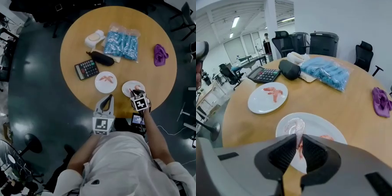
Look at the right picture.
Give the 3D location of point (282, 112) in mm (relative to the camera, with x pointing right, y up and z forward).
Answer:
(-34, -42, 195)

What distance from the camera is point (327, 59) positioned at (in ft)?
1.139

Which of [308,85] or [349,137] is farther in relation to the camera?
[308,85]

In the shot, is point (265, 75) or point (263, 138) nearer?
point (263, 138)

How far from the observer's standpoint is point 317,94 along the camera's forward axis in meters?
0.229

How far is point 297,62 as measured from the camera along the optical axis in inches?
15.87

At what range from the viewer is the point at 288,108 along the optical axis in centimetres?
20.3

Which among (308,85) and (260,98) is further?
(308,85)

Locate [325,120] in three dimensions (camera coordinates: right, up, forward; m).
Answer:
(0.078, -0.057, 0.150)

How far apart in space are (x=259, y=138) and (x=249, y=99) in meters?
0.152

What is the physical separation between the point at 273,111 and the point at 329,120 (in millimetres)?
165

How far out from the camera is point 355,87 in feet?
0.788

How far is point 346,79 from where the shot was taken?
253mm

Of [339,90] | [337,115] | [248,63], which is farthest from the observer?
[248,63]

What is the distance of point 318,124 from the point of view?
0.489 ft

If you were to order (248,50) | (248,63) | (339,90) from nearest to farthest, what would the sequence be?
(339,90)
(248,63)
(248,50)

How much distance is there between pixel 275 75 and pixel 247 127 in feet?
0.858

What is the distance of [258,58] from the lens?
1.714 metres

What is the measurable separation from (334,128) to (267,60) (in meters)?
3.156

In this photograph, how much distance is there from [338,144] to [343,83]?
249mm

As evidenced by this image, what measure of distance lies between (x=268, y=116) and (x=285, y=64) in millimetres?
234

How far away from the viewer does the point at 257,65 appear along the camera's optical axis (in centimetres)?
213.6

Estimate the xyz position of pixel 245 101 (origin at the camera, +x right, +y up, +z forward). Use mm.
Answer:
(-200, -14, 243)
